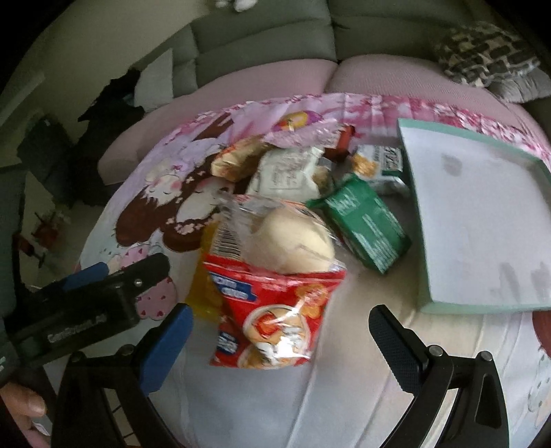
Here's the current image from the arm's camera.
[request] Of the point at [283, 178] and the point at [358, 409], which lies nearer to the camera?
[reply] point at [358, 409]
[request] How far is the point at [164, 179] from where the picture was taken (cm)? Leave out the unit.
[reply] 32
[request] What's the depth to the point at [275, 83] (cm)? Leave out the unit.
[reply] 50
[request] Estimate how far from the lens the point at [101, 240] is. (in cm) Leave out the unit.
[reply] 29
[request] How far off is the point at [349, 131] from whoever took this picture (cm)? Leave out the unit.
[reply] 23
